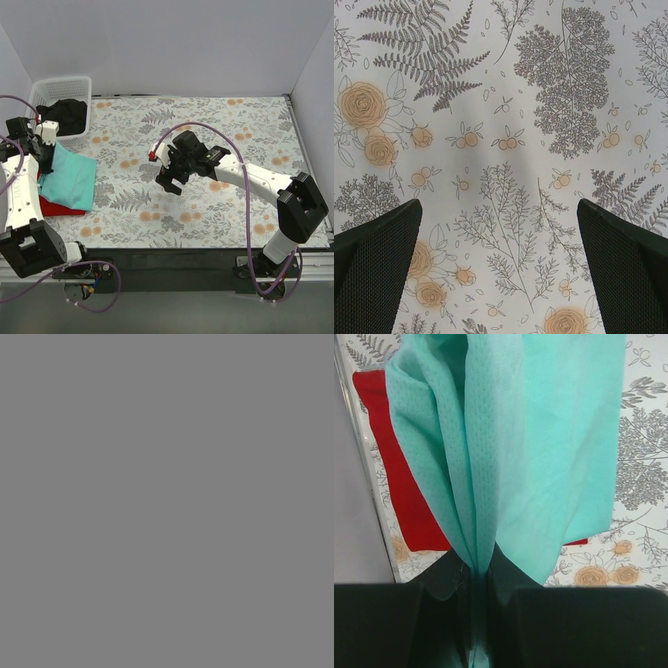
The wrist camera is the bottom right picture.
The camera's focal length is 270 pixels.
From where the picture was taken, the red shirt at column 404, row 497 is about 308 millimetres away.
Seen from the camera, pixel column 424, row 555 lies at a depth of 363 millimetres.
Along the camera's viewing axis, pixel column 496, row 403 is 85 millimetres out.
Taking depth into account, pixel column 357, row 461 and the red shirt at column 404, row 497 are 100 millimetres apart.
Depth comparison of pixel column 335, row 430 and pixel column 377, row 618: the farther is pixel column 335, row 430.
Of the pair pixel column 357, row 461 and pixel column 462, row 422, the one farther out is pixel column 357, row 461.
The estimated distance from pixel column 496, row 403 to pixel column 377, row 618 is 71 millimetres.
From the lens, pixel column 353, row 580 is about 329 millimetres away.
